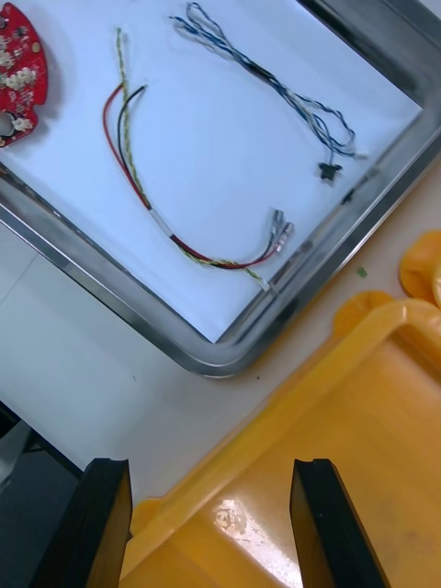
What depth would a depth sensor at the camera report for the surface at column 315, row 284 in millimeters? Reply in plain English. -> Close to 236 mm.
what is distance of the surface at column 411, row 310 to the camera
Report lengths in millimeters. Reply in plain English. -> I'd estimate 196 mm.
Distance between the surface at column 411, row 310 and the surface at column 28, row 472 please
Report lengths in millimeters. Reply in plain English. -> They're about 340 mm apart.
